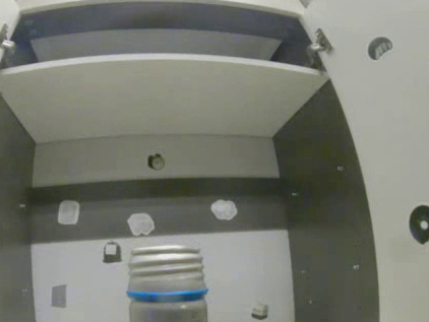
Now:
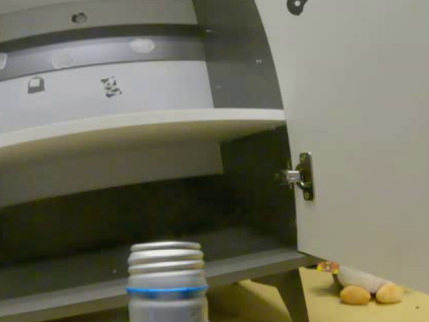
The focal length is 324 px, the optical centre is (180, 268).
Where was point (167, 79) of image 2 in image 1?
[248, 257]
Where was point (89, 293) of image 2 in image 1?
out of view
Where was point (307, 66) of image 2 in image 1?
[414, 307]
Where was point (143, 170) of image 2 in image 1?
out of view
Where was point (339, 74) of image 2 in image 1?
out of view
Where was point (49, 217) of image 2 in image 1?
out of view
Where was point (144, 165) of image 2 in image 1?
out of view
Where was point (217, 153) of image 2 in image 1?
out of view
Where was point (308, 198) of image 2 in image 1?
out of view
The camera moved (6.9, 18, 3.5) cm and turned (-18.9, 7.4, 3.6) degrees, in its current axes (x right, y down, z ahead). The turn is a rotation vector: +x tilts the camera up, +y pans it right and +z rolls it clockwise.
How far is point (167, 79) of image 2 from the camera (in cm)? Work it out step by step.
Same point in image 1: (248, 257)
Lens distortion: too large to triangulate
Depth by eye ≈ 52.3 cm
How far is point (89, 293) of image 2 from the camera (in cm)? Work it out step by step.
Same point in image 1: out of view, so can't triangulate
Depth by eye ≈ 31.3 cm
